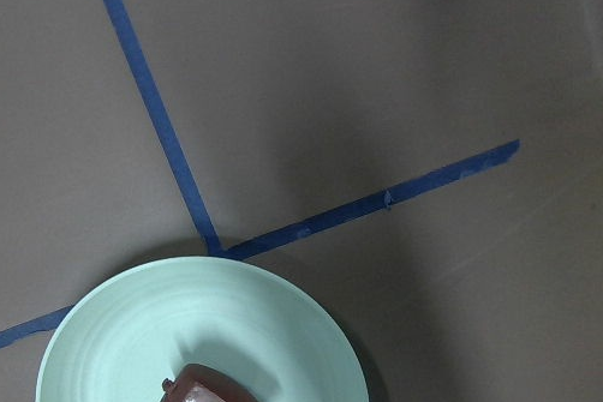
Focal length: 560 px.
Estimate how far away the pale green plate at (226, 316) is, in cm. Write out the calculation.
Real size ≈ 19.6 cm
Opposite edges: (36, 399), (366, 399)
Apparent size = 366 - 36 = 330 px
Depth = focal length · real size / apparent size = 560 · 19.6 / 330 = 33.3 cm
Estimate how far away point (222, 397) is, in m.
0.307
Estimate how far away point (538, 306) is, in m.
0.335
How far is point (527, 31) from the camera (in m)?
0.303
